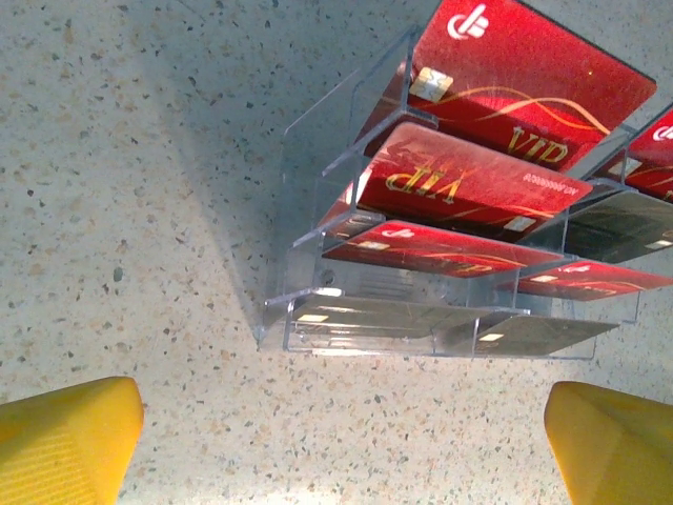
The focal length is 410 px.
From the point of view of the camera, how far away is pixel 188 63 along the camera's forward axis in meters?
0.174

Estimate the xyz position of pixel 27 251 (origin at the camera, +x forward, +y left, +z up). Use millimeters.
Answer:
(147, 112, 0)

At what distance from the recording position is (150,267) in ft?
0.542

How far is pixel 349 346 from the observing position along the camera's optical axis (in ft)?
0.670

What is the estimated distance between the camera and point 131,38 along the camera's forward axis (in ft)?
0.538

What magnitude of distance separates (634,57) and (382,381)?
1.100 feet

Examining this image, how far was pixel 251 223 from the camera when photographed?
0.184 m

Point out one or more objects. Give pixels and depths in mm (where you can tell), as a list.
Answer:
- clear plastic rack [305, 317]
- credit cards [477, 179]: 133 mm

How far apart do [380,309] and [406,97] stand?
85mm

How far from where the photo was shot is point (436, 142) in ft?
0.379

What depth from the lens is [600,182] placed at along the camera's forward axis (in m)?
0.147

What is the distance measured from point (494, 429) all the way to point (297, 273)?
0.162m

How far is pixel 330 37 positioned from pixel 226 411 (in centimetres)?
18.5

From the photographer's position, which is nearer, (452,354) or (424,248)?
(424,248)

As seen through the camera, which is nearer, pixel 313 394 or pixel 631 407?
pixel 631 407

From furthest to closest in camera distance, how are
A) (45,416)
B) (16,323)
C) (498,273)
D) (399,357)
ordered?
(399,357), (498,273), (16,323), (45,416)

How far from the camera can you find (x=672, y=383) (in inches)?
13.47

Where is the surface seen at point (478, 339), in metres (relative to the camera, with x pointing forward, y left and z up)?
(0.213, -0.074, -0.046)
